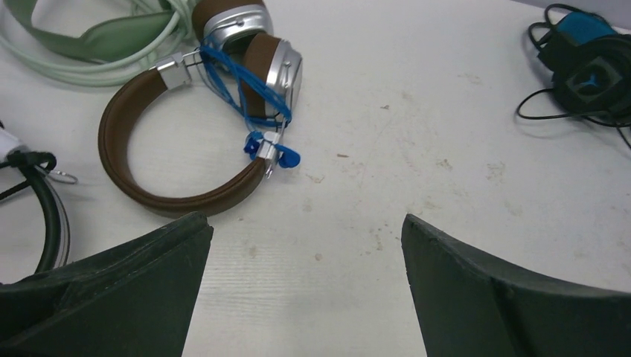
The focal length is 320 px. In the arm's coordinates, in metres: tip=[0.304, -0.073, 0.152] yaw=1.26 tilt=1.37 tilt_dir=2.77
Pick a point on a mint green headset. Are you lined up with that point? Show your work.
Mint green headset: at (119, 44)
Going straight down, the gripper lands at: (266, 276)
Error right in the picture ≈ -0.154 m
Error up in the picture ≈ 0.193 m
Picture right, in the arm's axes = (cos(yaw), sin(yaw)) = (cos(1.26), sin(1.26)) = (0.306, 0.952)
Picture up, in the arm's axes = (-sin(yaw), cos(yaw)) = (-0.952, 0.306)
Move = error right * picture right + error up * picture up = -0.154 * (0.306, 0.952) + 0.193 * (-0.952, 0.306) = (-0.231, -0.088) m
Target = tip + move = (0.304, -0.073) + (-0.231, -0.088) = (0.073, -0.161) m
Distance to move = sqrt((-0.231)^2 + (-0.088)^2) = 0.247 m
Lined up (within 0.02 m)? 0.247 >= 0.02, so no
